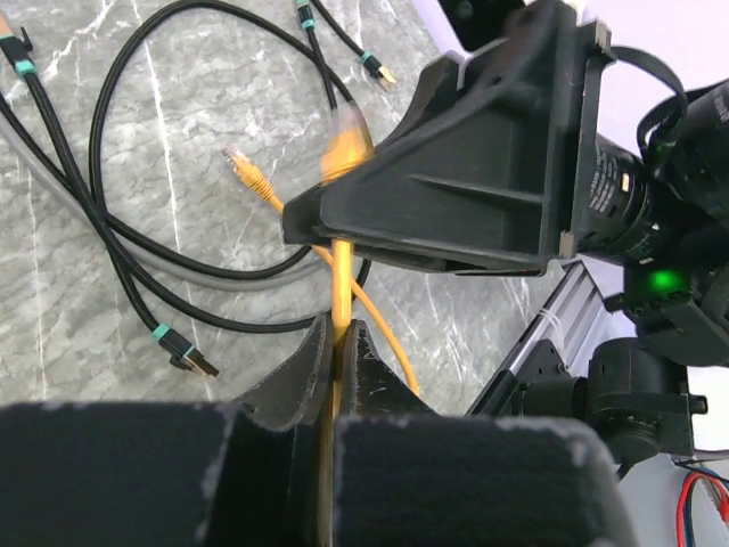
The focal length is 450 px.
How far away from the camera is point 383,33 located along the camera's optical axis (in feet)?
1.655

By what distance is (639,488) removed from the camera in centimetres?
53.6

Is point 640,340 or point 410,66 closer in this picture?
point 640,340

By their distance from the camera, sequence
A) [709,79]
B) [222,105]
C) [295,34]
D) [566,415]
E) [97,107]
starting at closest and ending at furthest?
[97,107] < [222,105] < [566,415] < [295,34] < [709,79]

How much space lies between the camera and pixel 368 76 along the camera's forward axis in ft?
1.509

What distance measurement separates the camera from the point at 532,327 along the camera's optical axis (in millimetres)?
503

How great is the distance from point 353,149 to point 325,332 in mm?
62

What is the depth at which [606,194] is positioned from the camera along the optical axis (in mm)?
189

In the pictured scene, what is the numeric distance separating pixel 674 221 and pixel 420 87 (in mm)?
142

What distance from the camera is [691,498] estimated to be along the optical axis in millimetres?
615

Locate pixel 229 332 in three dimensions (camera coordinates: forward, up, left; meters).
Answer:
(0.279, -0.035, 0.084)

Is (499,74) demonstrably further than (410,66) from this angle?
No

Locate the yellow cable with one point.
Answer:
(338, 285)

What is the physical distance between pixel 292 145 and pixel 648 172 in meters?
0.254

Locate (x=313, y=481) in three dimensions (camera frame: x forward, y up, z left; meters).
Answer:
(0.061, -0.028, 0.007)

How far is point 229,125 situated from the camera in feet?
1.083

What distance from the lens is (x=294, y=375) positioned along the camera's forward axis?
0.095 metres

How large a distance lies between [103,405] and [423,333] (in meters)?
0.364
